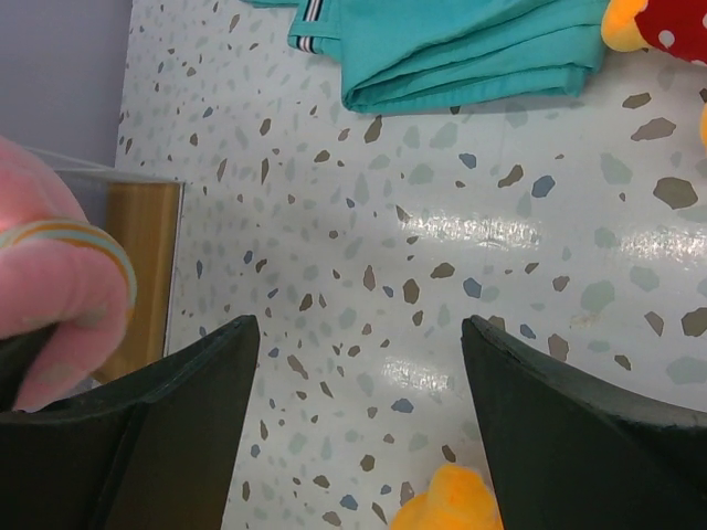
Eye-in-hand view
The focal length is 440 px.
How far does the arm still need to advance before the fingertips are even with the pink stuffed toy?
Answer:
The pink stuffed toy is 4.3 cm ahead.
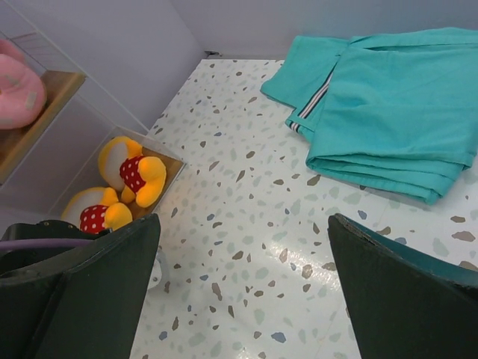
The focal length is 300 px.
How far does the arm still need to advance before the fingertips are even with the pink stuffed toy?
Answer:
The pink stuffed toy is 26.4 cm ahead.
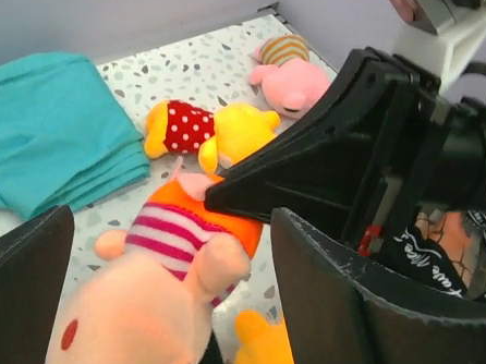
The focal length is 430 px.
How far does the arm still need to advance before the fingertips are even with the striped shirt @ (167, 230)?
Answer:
The striped shirt @ (167, 230) is 4.3 cm ahead.
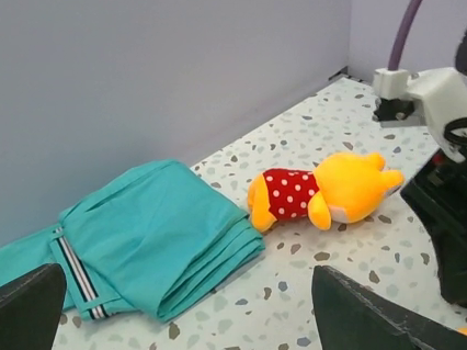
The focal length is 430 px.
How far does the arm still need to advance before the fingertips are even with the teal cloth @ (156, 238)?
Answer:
The teal cloth is 27.0 cm ahead.
